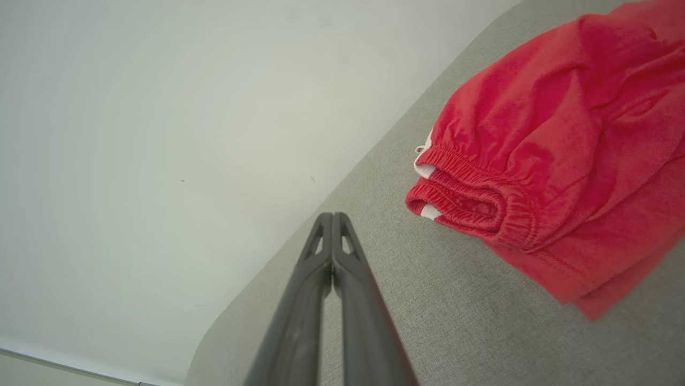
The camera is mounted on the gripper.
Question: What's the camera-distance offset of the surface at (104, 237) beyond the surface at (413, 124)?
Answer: Approximately 235 mm

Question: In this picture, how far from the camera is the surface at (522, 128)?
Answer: Approximately 167 mm

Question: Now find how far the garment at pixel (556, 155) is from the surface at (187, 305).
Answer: Approximately 925 mm

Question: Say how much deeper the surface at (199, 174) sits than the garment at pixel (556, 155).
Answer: Approximately 452 mm

